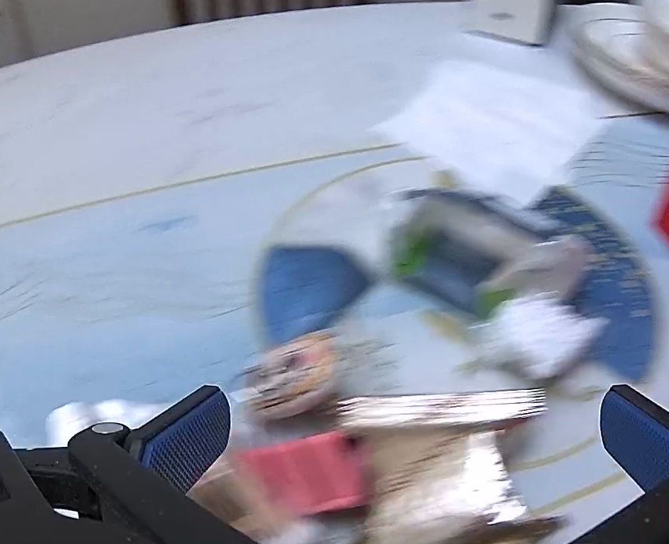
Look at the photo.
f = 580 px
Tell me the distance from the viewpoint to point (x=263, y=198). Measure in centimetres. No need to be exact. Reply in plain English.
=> From the lens, point (x=263, y=198) is about 40 cm away.
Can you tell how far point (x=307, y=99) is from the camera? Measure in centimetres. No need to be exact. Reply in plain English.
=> The distance from the camera to point (x=307, y=99) is 49 cm.
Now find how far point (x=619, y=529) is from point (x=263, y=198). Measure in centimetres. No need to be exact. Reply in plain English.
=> Going straight from point (x=263, y=198) to point (x=619, y=529) covers 36 cm.
